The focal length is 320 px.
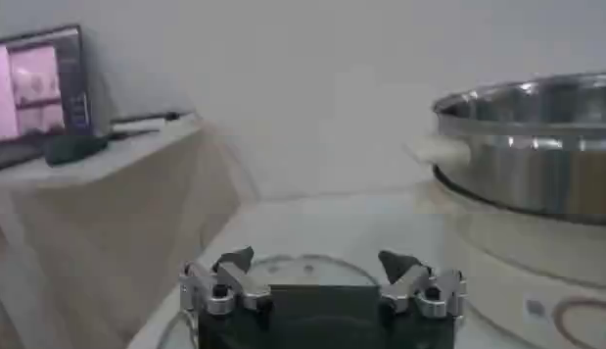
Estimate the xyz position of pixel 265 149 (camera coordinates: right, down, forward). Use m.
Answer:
(-0.087, -0.058, 0.755)

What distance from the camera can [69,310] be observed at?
3.491 feet

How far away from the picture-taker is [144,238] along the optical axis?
0.907 meters

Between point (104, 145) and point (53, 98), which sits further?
point (53, 98)

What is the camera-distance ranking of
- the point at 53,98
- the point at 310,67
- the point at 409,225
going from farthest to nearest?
the point at 53,98, the point at 310,67, the point at 409,225

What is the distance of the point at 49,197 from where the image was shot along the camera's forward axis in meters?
0.915

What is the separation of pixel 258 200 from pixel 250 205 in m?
0.026

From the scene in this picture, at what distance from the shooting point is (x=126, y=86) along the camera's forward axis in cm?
76.7

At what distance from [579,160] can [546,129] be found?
0.094ft

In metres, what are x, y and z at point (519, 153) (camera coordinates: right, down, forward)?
(0.169, -0.016, 0.252)

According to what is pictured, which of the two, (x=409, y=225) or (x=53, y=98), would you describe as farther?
(x=53, y=98)

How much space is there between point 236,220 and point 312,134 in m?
0.256

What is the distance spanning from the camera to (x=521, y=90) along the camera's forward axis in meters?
0.440

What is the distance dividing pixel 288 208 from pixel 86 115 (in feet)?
1.693

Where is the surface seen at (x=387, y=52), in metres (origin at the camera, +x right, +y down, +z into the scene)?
(0.164, -0.238, 0.630)

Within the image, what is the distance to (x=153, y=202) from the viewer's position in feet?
2.831

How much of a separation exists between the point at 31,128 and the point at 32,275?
555 mm

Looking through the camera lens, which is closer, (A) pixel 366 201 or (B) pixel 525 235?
(B) pixel 525 235

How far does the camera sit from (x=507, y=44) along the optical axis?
573mm

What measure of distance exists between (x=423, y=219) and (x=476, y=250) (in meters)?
0.240

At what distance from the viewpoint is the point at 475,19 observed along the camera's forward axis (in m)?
0.574

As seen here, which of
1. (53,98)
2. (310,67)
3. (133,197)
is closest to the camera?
(310,67)

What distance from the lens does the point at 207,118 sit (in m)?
0.758
